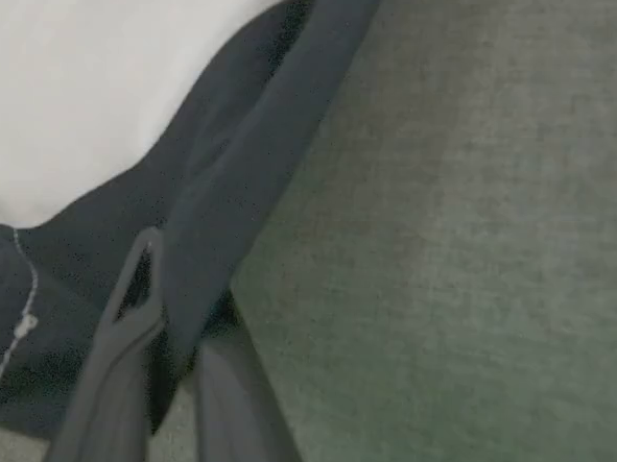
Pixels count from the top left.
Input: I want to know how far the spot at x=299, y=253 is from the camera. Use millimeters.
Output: Maybe 115mm.
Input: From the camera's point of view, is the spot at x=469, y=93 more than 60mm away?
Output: yes
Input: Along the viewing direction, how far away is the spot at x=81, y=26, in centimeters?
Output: It's about 13.7cm away.
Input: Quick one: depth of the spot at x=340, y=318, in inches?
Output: The camera is 4.3in from the spot at x=340, y=318.
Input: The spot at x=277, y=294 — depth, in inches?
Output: Its depth is about 4.5in.
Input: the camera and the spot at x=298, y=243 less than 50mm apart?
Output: no
